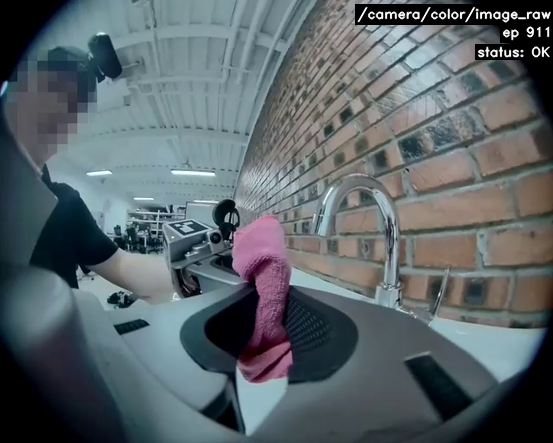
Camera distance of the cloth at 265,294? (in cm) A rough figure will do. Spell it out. eight centimetres
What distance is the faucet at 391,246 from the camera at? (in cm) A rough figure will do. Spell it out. fifteen centimetres
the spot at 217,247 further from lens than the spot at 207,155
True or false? false
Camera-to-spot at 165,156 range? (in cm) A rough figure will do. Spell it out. two hundred thirty-one centimetres
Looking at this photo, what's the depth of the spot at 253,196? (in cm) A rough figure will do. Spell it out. one hundred thirty-one centimetres
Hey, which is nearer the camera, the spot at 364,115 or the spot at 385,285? the spot at 385,285
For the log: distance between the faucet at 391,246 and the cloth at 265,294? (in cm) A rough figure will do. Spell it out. eighteen centimetres
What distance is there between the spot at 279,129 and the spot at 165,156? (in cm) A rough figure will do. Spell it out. three hundred nineteen centimetres
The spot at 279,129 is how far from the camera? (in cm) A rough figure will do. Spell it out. seventy-three centimetres
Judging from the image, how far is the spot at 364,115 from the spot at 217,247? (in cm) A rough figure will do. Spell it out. forty-three centimetres
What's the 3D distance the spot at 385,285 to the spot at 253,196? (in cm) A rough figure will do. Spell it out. one hundred twenty-seven centimetres
